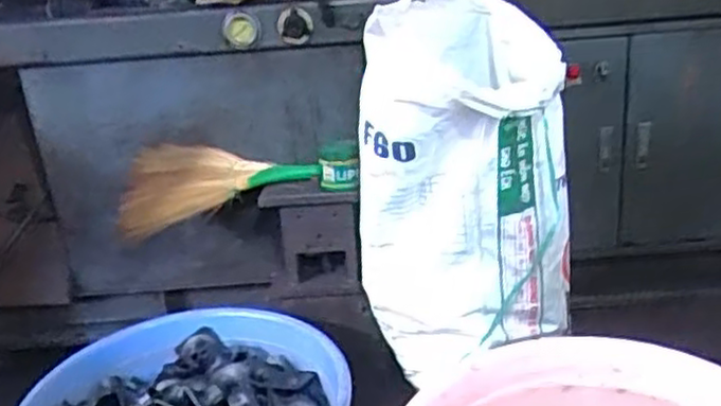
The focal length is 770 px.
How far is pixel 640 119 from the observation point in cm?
187.3

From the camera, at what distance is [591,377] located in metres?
0.919

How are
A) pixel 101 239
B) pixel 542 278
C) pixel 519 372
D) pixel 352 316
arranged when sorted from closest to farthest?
pixel 519 372
pixel 542 278
pixel 352 316
pixel 101 239

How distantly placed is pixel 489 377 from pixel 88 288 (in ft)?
4.395

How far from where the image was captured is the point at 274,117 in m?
1.711

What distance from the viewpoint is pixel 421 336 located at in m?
1.568

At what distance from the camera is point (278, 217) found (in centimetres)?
171.2

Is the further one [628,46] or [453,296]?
[628,46]

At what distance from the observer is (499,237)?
1428 millimetres

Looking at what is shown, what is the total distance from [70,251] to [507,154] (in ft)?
3.913

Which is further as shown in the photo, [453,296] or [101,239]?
[101,239]

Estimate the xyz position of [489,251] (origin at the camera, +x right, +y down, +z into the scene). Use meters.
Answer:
(0.244, 0.092, 1.438)

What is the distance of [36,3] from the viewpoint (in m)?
1.680

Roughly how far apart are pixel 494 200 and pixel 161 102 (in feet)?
2.577

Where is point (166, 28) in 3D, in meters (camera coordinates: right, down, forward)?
(-0.419, -0.379, 1.684)

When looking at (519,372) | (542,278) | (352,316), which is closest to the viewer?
(519,372)

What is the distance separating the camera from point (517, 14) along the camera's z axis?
1488 millimetres

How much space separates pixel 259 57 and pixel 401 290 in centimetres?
60.5

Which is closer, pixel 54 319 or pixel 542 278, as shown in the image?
pixel 542 278

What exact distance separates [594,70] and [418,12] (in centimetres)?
57.2

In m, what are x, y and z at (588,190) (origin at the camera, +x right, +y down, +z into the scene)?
(0.589, -0.033, 1.964)

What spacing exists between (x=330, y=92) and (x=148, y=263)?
0.617 metres

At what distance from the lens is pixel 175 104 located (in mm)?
1720
